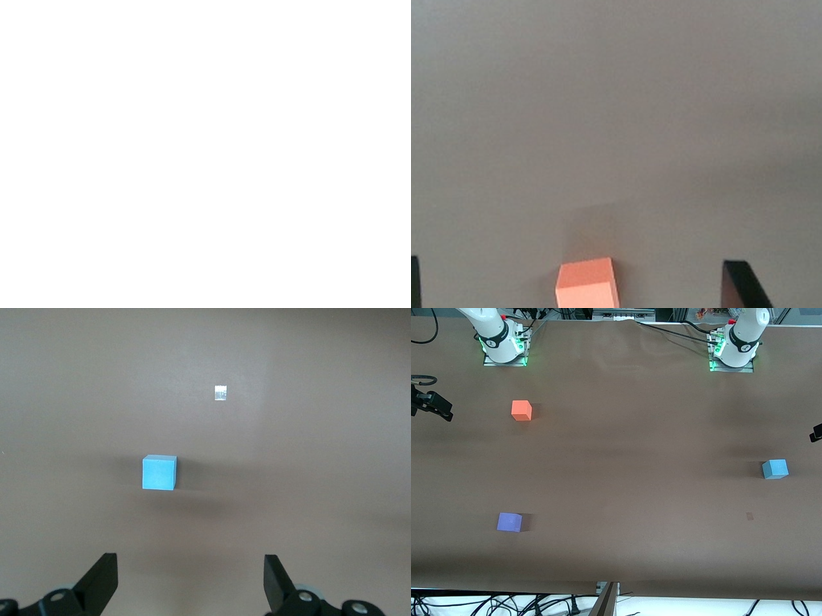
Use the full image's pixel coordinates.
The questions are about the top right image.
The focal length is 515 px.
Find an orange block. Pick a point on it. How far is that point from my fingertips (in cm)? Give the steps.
Where the fingertips would meet: at (575, 270), depth: about 16.4 cm
Orange block: at (587, 299), depth: about 55.5 cm
Forward = object depth - fingertip depth = 55.5 - 16.4 = 39.1 cm
Right of the fingertips: about -1.2 cm
Down from the fingertips: about 17.5 cm
Straight-line distance = sqrt(forward^2 + right^2 + down^2) = sqrt(39.1^2 + (-1.2)^2 + 17.5^2) = 42.9 cm
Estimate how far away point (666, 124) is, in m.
0.583
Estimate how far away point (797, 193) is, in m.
0.595
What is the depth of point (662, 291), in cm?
61.4
